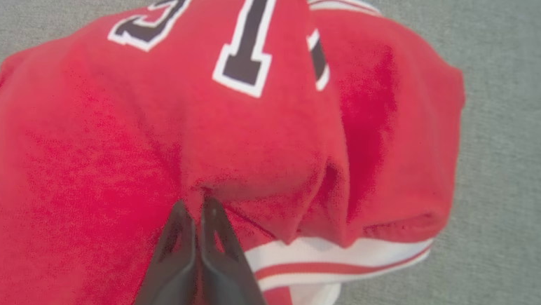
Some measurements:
So which is further, the surface at column 509, row 55 or the surface at column 504, row 269? Answer in a sentence. -> The surface at column 509, row 55 is further away.
How much distance separates the camera from the surface at column 535, row 8, in mm? No need to be exact. Tell me briefly. -> 236 mm, roughly.
In terms of depth, which comes first from the camera: the surface at column 539, row 109 or the surface at column 382, row 285? Answer in a sentence. -> The surface at column 382, row 285 is the nearer one.
